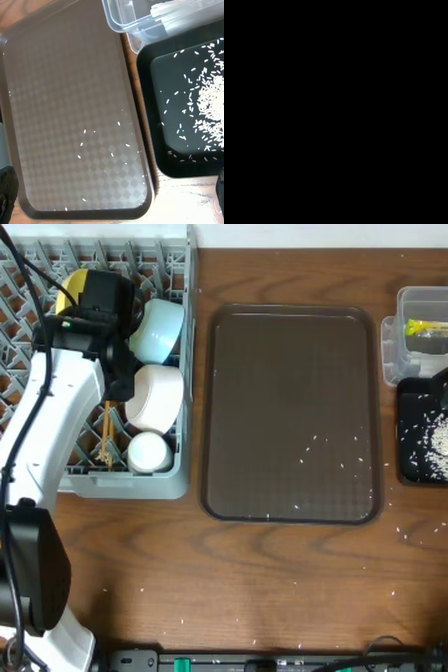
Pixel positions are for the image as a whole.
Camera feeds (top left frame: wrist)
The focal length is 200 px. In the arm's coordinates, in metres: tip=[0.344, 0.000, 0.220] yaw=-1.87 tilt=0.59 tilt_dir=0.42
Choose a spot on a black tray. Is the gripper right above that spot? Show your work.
Black tray: at (163, 149)
Going straight down, the gripper lands at: (177, 135)
Error right in the picture ~ -0.020 m
Error up in the picture ~ -0.022 m
Picture right, in the arm's axes = (cos(yaw), sin(yaw)) = (cos(-1.87), sin(-1.87)) = (-0.295, -0.956)
Picture up, in the arm's axes = (-sin(yaw), cos(yaw)) = (0.956, -0.295)
Move = error right * picture right + error up * picture up = -0.020 * (-0.295, -0.956) + (-0.022) * (0.956, -0.295) = (-0.015, 0.026) m
Target = tip + move = (0.344, 0.000) + (-0.015, 0.026) = (0.329, 0.026) m
Distance to move = sqrt((-0.015)**2 + 0.026**2) = 0.030 m
Lined up (within 0.02 m)? 0.030 >= 0.02, so no
